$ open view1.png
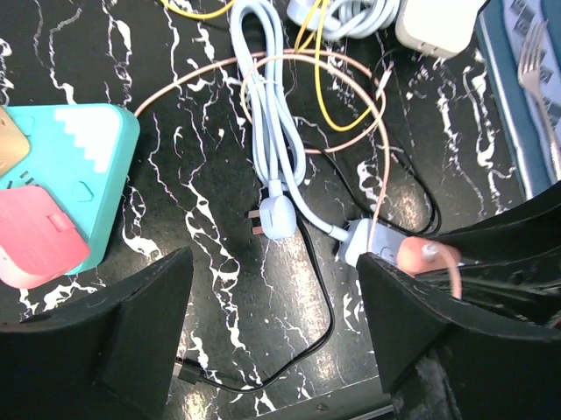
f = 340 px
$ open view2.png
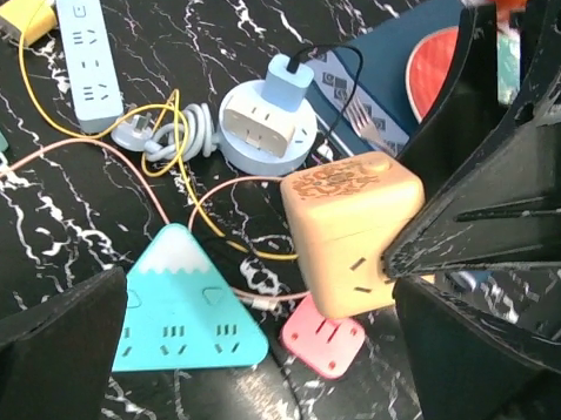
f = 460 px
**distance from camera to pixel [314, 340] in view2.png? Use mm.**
394 mm

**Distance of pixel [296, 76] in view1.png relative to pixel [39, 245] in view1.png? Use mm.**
250 mm

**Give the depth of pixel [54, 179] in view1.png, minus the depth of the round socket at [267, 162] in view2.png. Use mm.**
-191 mm

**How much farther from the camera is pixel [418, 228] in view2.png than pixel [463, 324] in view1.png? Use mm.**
118 mm

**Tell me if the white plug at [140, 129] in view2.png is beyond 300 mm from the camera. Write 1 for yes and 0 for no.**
1

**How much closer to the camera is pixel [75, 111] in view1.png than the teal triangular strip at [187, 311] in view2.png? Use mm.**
113 mm

